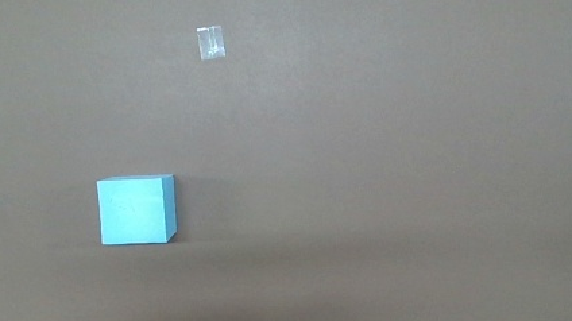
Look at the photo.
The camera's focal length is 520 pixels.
- the blue block span across: 68 mm
- lens-to-blue block distance: 473 mm
